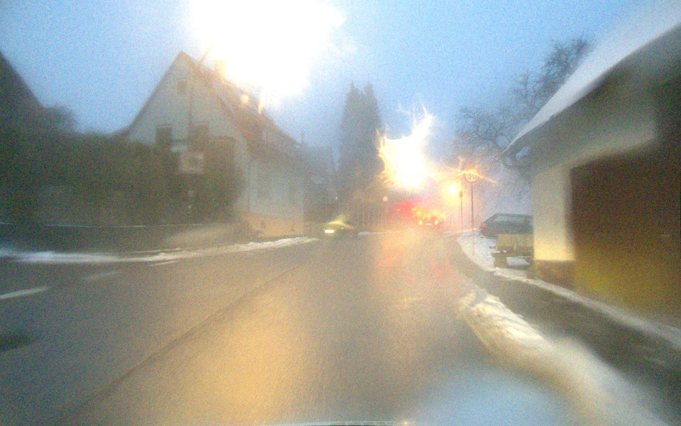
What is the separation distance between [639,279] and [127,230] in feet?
49.3

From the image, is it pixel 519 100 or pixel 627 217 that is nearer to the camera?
pixel 627 217

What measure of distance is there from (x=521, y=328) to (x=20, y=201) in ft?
50.2

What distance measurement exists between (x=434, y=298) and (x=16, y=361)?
672cm

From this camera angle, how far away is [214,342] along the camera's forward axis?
6.79 metres

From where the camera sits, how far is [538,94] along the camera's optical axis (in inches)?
1054

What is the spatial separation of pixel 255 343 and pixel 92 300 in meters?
4.13

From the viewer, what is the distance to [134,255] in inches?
722

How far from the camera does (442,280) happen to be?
12.8 metres

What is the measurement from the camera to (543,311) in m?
8.68

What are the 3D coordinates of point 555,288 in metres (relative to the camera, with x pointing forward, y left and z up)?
(11.02, -4.02, -1.45)

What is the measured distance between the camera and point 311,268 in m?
15.3

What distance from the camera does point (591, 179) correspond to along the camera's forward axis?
9992 millimetres

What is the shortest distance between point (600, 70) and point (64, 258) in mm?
13936

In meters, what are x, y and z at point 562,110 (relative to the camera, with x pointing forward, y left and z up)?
(9.71, -3.66, 1.60)

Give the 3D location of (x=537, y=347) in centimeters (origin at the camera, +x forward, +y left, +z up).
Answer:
(635, -212, -145)

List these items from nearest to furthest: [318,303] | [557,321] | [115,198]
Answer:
[557,321], [318,303], [115,198]

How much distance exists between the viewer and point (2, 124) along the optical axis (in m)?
17.6

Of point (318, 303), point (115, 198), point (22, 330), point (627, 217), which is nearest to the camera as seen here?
point (22, 330)

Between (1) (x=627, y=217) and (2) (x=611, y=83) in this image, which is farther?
(1) (x=627, y=217)

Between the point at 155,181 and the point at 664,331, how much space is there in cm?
1690

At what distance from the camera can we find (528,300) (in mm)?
9857

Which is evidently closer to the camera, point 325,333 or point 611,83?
point 325,333
